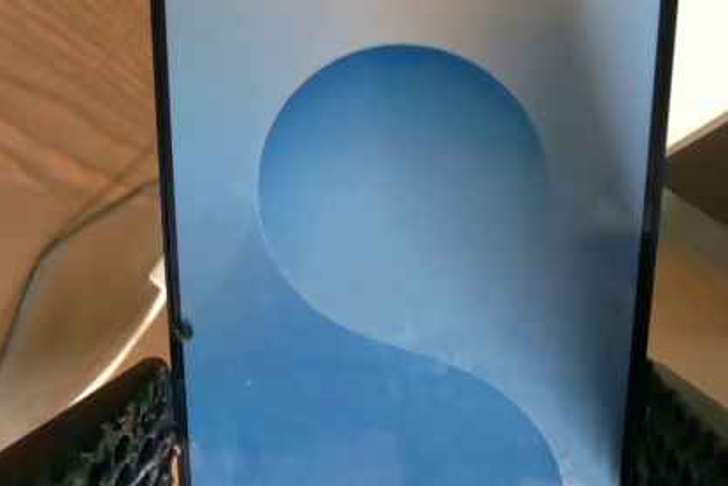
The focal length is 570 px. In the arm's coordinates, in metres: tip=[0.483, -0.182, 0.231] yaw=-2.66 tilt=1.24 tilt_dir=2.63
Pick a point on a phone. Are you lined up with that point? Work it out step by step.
Phone: pixel (414, 21)
Going straight down, the gripper lands at: (403, 391)
Gap right in the image ≈ 0.047 m
Gap up in the image ≈ 0.024 m
Image right, in the arm's axes = (cos(yaw), sin(yaw)) = (cos(-2.66), sin(-2.66)) = (-0.886, -0.463)
Image up, in the arm's axes = (-sin(yaw), cos(yaw)) = (0.463, -0.886)
Move = gap right · image right + gap up · image up = 0.047 · (-0.886, -0.463) + 0.024 · (0.463, -0.886) = (-0.031, -0.043) m
Goal = tip + move = (0.483, -0.182) + (-0.031, -0.043) = (0.452, -0.225) m
Distance to move = √((-0.031)² + (-0.043)²) = 0.053 m
Lined up (within 0.02 m)? 0.053 ≥ 0.02, so no
